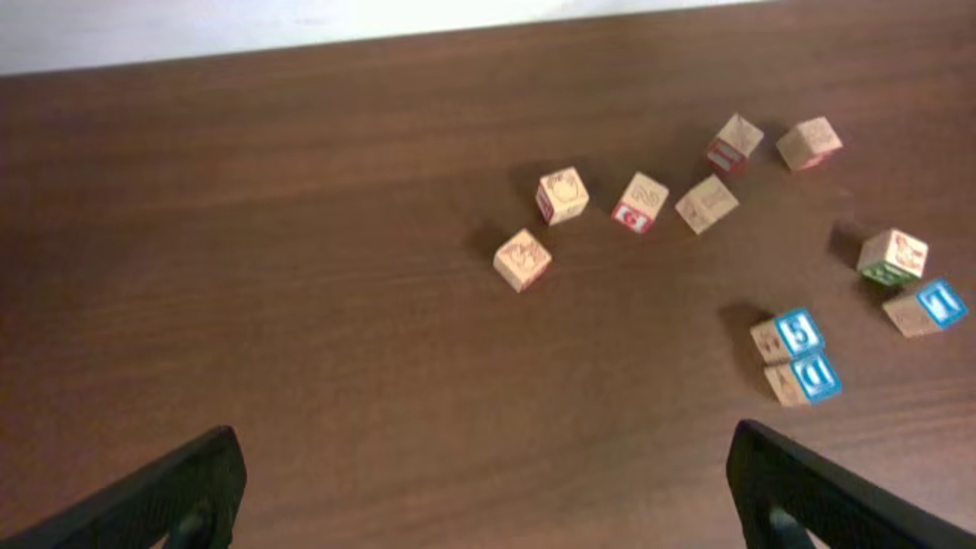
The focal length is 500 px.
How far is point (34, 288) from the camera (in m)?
0.365
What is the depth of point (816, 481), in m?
0.073
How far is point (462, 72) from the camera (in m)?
0.452
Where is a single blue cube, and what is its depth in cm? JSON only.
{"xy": [931, 305], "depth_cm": 37.5}
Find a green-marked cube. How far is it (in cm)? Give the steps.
Position in the image: (891, 255)
Opposite edges: (885, 284), (901, 231)
Apparent size = √((901 - 885)² + (284 - 231)²) = 55 px
Physical size ≈ 4.4 cm
Distance from the camera = focal length × physical size / apparent size = 500 × 4.4 / 55 = 40.0 cm
